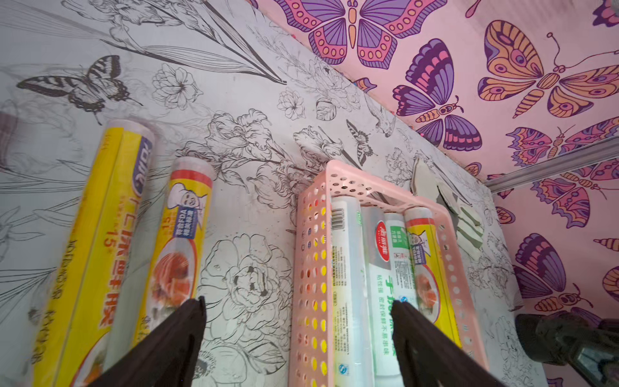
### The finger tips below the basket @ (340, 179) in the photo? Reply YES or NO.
YES.

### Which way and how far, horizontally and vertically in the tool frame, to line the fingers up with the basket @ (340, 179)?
Right: 0.052 meters, then down: 0.026 meters.

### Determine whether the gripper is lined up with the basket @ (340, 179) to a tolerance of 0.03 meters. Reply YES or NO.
NO.

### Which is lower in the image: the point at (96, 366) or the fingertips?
The point at (96, 366).

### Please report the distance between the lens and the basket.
~0.278 meters.

